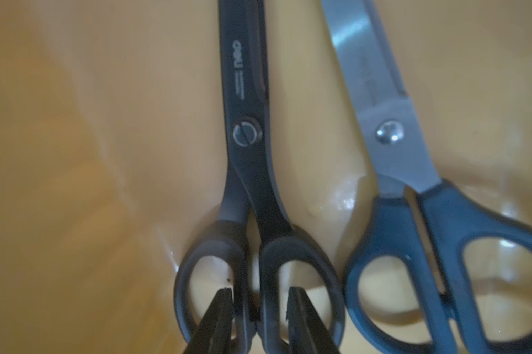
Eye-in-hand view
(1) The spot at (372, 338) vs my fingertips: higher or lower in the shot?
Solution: Lower.
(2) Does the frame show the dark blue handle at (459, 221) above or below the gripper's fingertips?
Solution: Above.
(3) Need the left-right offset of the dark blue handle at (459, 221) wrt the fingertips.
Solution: 6.5 centimetres to the right.
